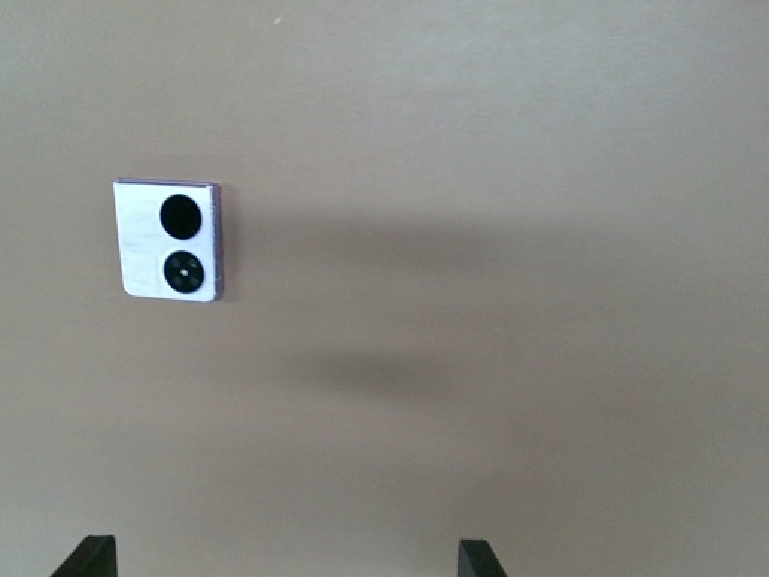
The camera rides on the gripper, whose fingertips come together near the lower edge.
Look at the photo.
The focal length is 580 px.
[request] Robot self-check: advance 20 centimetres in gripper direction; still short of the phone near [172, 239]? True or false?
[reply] True
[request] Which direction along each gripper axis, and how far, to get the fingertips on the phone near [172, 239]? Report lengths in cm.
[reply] left by 9.8, up by 10.7, forward by 25.3
